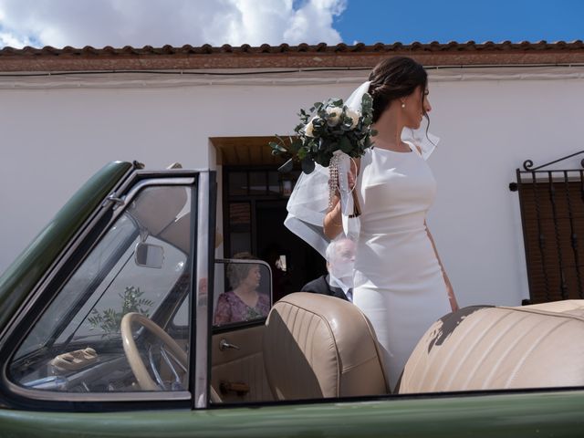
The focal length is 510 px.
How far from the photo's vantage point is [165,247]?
4.35ft

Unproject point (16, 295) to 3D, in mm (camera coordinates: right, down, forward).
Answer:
(-588, 163, 1087)

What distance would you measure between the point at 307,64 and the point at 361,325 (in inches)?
209

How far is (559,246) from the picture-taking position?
633cm

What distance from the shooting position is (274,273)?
6.60 metres

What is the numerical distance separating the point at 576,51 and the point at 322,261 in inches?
169

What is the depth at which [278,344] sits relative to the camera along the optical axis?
1.73 meters

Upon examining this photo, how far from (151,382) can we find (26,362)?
0.27 m

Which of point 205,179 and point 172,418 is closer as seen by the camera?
point 172,418

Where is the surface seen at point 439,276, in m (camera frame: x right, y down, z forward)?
(0.54, 0.21, 1.87)

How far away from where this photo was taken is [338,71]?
632cm

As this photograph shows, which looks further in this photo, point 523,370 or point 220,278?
point 220,278

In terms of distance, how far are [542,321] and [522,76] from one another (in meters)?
6.16

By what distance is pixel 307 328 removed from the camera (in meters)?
1.50

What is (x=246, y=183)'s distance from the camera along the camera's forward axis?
7.45 metres

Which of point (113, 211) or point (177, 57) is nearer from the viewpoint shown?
point (113, 211)

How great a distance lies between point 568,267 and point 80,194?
6.61 metres

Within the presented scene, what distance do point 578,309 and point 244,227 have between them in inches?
241

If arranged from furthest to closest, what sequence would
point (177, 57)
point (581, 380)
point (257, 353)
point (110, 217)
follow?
point (177, 57)
point (257, 353)
point (110, 217)
point (581, 380)

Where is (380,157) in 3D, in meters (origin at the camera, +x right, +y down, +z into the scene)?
(0.32, -0.23, 1.86)

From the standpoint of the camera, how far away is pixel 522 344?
1.10 m

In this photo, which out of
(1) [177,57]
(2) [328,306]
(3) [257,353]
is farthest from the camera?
(1) [177,57]

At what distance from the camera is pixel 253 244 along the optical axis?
7.20 m
